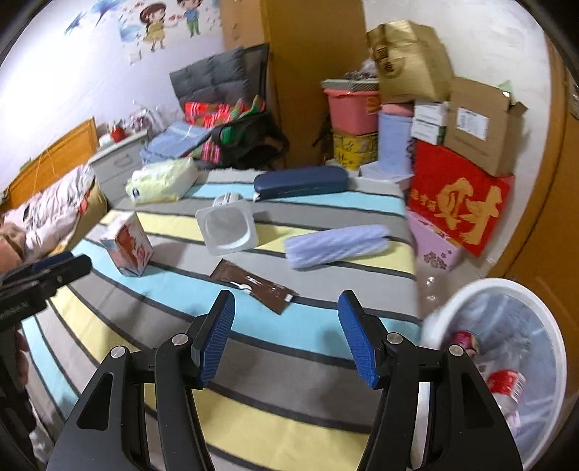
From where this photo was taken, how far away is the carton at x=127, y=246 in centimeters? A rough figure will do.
22
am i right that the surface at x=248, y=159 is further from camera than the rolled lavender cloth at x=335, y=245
Yes.
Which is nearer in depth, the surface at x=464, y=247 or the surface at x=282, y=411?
surface at x=282, y=411
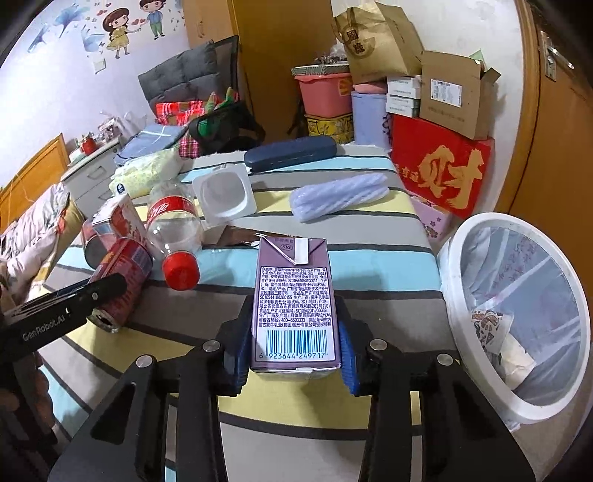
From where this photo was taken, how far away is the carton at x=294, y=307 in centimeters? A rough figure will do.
9
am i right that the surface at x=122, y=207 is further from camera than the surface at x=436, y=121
No.
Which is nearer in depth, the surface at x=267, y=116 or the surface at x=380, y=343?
surface at x=380, y=343
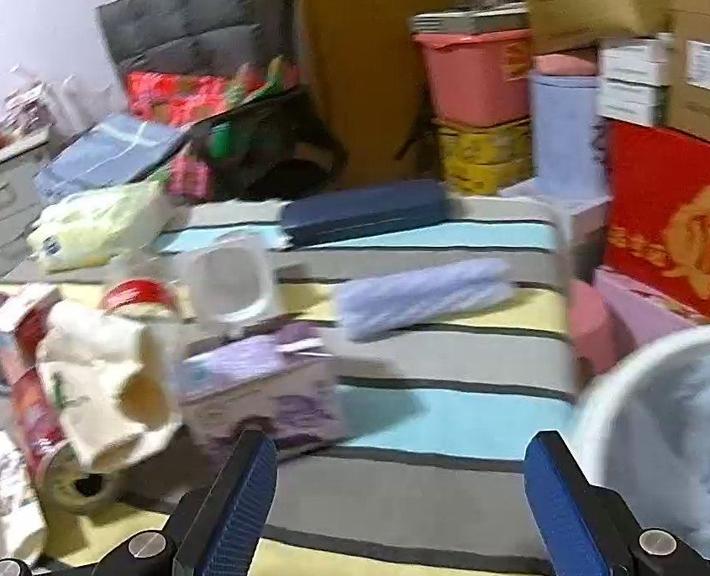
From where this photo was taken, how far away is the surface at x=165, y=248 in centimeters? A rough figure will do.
47
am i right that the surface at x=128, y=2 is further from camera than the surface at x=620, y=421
Yes.
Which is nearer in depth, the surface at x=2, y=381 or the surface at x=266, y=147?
surface at x=2, y=381
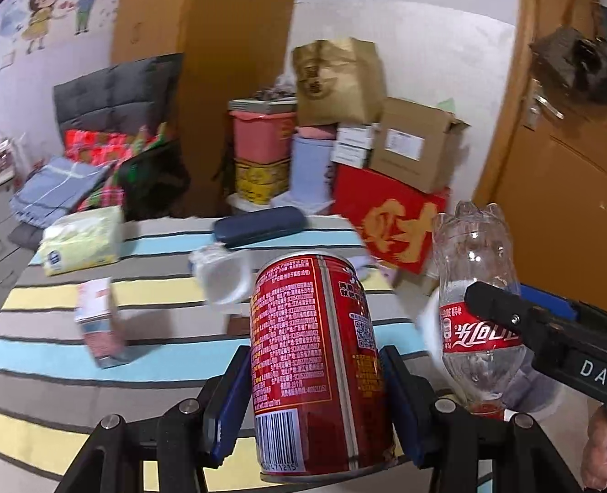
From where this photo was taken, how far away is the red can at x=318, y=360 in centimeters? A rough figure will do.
8
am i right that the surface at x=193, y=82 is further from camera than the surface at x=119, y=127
Yes.
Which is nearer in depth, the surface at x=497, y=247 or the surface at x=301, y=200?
surface at x=497, y=247
